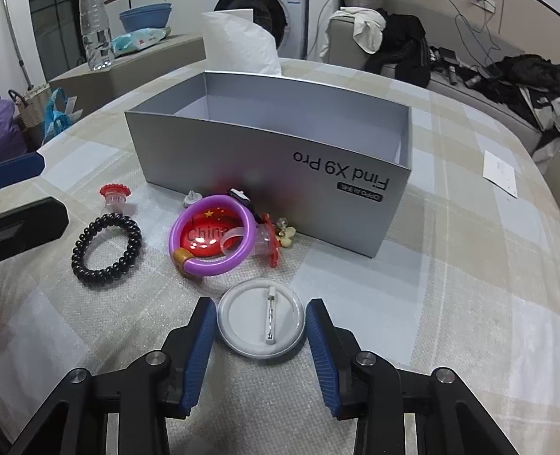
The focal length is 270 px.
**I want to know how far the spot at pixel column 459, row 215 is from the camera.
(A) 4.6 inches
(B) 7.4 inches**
B

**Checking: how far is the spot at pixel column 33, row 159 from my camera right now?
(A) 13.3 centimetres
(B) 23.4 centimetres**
A

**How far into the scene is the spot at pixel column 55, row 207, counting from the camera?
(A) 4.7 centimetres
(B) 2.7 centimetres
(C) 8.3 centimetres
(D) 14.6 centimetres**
C

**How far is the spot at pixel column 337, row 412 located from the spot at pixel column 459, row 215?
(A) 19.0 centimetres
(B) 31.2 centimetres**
A

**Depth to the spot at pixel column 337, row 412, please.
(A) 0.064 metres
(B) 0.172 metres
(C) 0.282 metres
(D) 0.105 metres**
A

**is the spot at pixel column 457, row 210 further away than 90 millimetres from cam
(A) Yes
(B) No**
A

